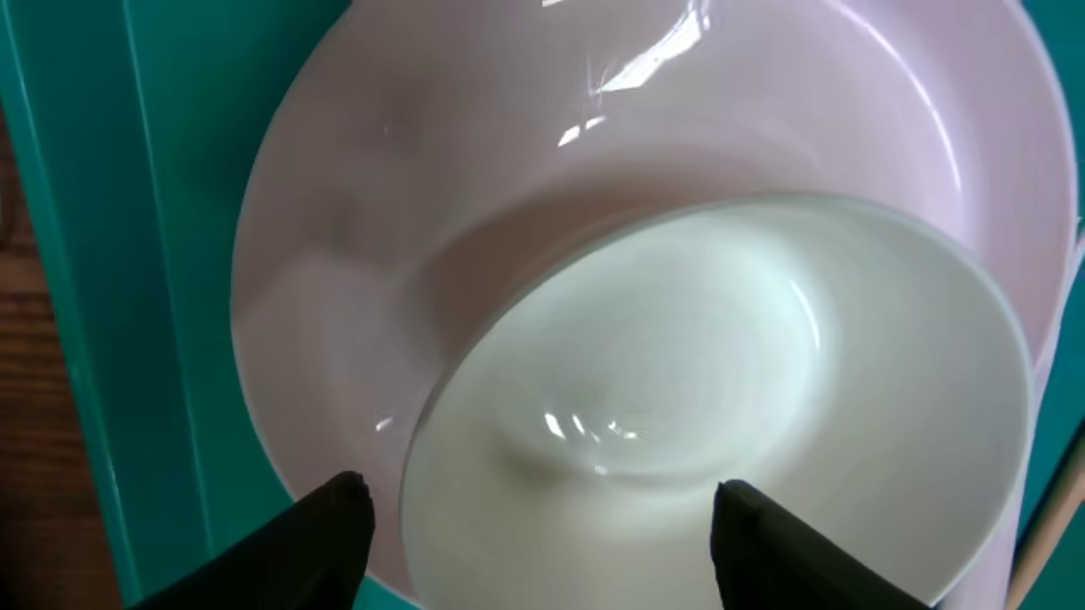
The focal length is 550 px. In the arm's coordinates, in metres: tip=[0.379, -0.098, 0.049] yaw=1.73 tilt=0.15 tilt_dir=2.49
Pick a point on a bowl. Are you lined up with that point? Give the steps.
Bowl: pixel (770, 341)
Where the gripper would land: (520, 375)
Gap right in the image ≈ 0.065 m
Gap up in the image ≈ 0.008 m
Image right, in the arm's axes = (cos(yaw), sin(yaw)) = (cos(1.73), sin(1.73)) = (-0.159, 0.987)
Image up, in the arm's axes = (-sin(yaw), cos(yaw)) = (-0.987, -0.159)
Move = gap right * image right + gap up * image up = 0.065 * (-0.159, 0.987) + 0.008 * (-0.987, -0.159) = (-0.018, 0.063) m
New position = tip + move = (0.379, -0.098) + (-0.018, 0.063) = (0.361, -0.035) m
Distance to move = sqrt((-0.018)^2 + 0.063^2) = 0.066 m
Lined up (within 0.02 m)? 0.066 >= 0.02, so no
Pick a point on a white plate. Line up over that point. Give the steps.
White plate: pixel (495, 124)
Where the gripper would land: (520, 375)
Gap right in the image ≈ -0.005 m
Gap up in the image ≈ 0.061 m
Image right, in the arm's axes = (cos(yaw), sin(yaw)) = (cos(1.73), sin(1.73)) = (-0.159, 0.987)
Image up, in the arm's axes = (-sin(yaw), cos(yaw)) = (-0.987, -0.159)
Move = gap right * image right + gap up * image up = -0.005 * (-0.159, 0.987) + 0.061 * (-0.987, -0.159) = (-0.059, -0.015) m
New position = tip + move = (0.379, -0.098) + (-0.059, -0.015) = (0.320, -0.113) m
Distance to move = sqrt((-0.059)^2 + (-0.015)^2) = 0.061 m
Lined up to begin with (within 0.02 m)? 0.061 >= 0.02, so no
